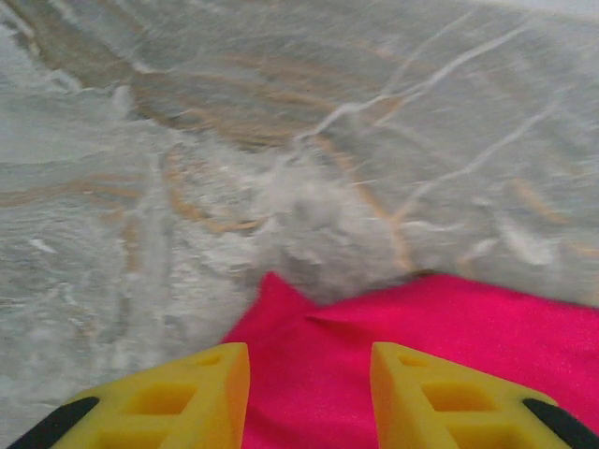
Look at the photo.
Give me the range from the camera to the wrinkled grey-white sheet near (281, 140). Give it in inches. 6.4 inches
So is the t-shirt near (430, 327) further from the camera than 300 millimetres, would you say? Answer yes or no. No
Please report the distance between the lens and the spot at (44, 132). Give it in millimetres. 162 millimetres
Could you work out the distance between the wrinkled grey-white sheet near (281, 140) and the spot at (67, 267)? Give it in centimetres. 11.0 centimetres
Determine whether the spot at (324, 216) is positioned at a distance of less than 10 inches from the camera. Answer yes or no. Yes
